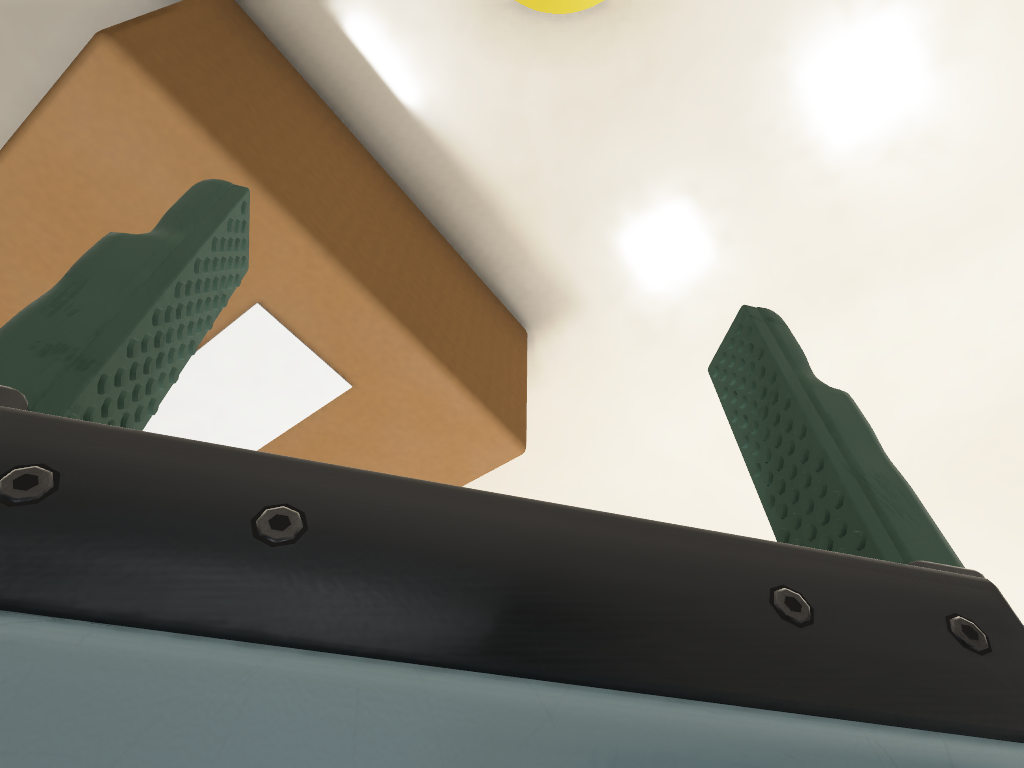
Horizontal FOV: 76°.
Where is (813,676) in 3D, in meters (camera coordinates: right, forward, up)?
(0.028, 0.060, -0.027)

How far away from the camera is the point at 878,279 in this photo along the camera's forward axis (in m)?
0.488

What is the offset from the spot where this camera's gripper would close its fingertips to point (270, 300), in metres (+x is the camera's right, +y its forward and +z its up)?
(-0.125, 0.198, 0.022)

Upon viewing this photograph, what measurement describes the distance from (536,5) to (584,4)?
1.01 inches

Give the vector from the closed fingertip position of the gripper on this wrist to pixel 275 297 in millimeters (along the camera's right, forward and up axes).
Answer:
(-122, 196, 23)

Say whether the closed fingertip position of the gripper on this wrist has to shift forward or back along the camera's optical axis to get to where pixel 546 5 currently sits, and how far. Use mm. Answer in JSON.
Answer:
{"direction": "forward", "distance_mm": 203}

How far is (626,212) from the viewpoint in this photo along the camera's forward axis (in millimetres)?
461

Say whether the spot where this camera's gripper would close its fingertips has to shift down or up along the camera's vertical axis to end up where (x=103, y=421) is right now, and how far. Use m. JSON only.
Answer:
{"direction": "down", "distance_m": 0.027}

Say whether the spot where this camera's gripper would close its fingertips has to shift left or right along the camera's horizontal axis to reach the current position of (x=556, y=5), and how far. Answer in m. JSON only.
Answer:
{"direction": "right", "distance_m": 0.026}

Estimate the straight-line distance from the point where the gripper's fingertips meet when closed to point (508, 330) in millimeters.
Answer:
335

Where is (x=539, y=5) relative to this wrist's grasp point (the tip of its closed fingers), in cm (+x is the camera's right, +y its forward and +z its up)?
(1.7, 20.3, 18.1)

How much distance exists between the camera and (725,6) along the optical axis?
383 millimetres

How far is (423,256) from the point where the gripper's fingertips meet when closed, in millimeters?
286

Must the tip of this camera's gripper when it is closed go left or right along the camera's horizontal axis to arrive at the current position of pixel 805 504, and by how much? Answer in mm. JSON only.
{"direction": "right", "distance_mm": 54}

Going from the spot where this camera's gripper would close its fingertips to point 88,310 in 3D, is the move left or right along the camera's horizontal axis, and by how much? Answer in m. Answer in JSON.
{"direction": "left", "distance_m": 0.057}

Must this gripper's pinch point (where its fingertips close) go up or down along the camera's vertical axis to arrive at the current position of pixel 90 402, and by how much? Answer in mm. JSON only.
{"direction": "down", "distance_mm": 25}

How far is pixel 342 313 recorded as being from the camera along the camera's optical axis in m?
0.353

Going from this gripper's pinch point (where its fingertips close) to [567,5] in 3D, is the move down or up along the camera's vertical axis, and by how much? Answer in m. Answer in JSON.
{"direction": "up", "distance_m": 0.181}
